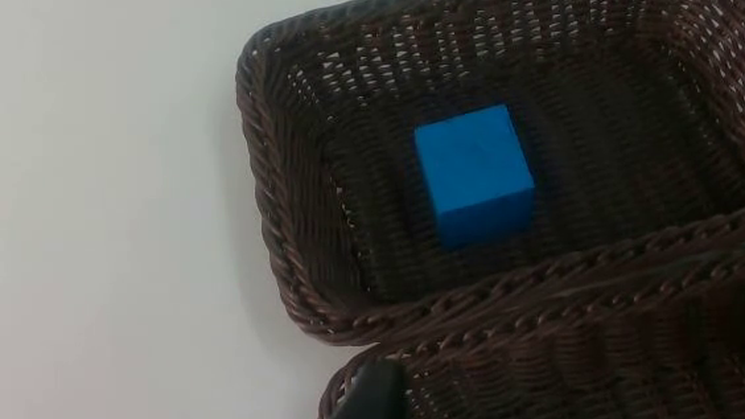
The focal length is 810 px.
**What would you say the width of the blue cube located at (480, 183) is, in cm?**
Just about 4.9 cm.

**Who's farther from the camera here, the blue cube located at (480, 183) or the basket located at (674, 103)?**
The farther one is the basket.

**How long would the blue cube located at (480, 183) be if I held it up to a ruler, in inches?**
I make the blue cube located at (480, 183) about 2.7 in.

